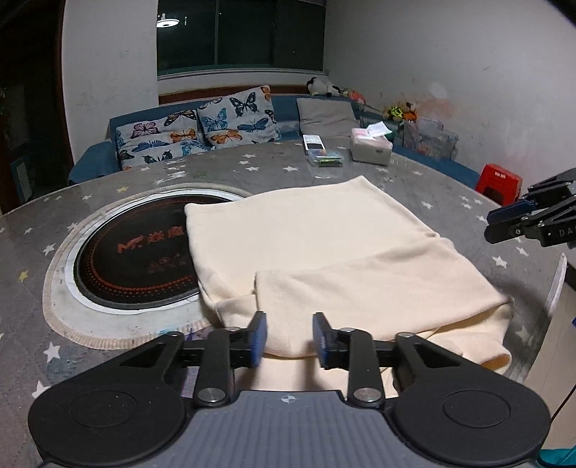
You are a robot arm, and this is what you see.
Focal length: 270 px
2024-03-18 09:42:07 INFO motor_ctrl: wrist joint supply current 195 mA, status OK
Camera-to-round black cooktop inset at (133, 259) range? around 0.27 m
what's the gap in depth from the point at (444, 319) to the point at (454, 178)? around 1.34 m
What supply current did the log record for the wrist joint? 195 mA
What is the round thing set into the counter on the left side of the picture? It is a round black inset with a pale ring around it, which looks like a cooktop.
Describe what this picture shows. A cream cloth lies spread on a speckled grey countertop beside a round black inset, with black gripper parts in the foreground and a blue bench with patterned cushions behind.
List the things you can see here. A cream cloth, a round black inset, a grey speckled counter, patterned cushions, a blue bench, a red box, a tissue-box-like container and black gripper parts.
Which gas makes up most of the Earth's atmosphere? Nitrogen
